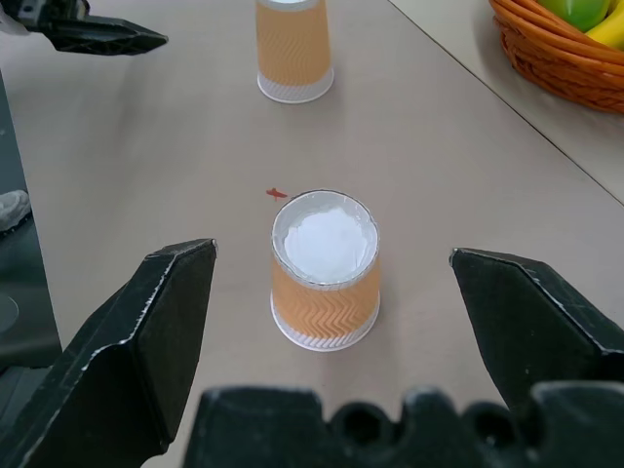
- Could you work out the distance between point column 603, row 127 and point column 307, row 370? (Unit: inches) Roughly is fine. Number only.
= 13
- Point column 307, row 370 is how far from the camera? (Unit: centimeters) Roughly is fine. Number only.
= 24
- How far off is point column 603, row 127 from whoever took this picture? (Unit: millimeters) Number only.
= 325
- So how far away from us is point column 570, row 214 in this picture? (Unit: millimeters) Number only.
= 285
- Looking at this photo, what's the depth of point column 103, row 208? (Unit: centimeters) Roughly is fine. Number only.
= 30
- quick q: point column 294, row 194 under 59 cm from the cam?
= yes
